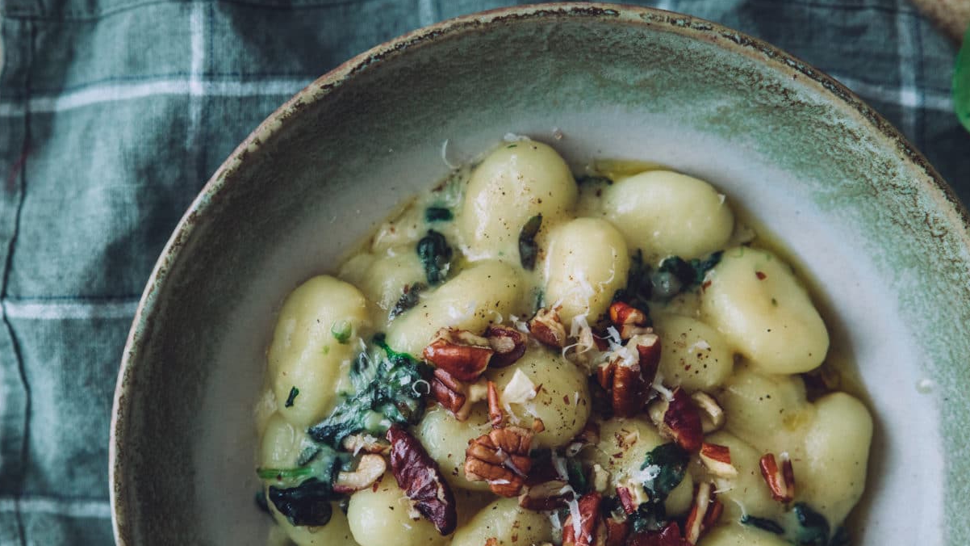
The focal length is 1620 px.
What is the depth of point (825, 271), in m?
0.344
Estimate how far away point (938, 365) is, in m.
0.332
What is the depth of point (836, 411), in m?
0.331
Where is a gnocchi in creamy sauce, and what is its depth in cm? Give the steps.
Position in the image: (564, 445)
Edges: (266, 366), (842, 525)
Size in the image = sqrt((842 - 266)**2 + (525 - 366)**2) = 598 px
Real size ~ 12.0 cm
Distance from the camera = focal length * real size / size in the image = 1620 * 12.0 / 598 = 32.5 cm
